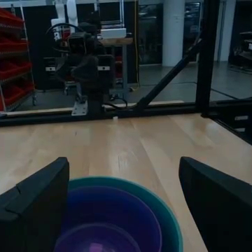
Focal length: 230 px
Input: Estimate the distance from the camera to the purple bowl located at (104, 223).
Output: 24.4 cm
Input: Across and up/down, how far is the purple bowl located at (104, 223) from where the TCP is pointing?
Output: 1.3 cm left, 12.5 cm down
